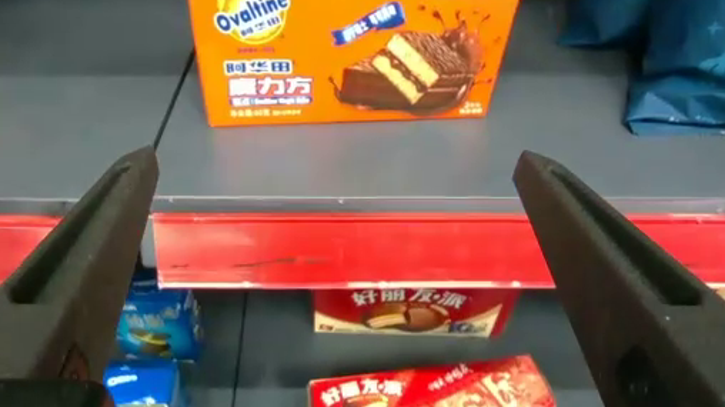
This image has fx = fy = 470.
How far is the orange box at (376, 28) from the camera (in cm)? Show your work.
Real size ≈ 21.2 cm
Endpoints: (192, 31), (509, 26)
Apparent size = √((509 − 192)² + (31 − 26)²) = 317 px
Depth = focal length × real size ÷ apparent size = 470 × 21.2 ÷ 317 = 31.4 cm
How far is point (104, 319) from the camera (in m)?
0.089
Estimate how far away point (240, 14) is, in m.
0.297
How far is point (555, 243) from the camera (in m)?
0.106
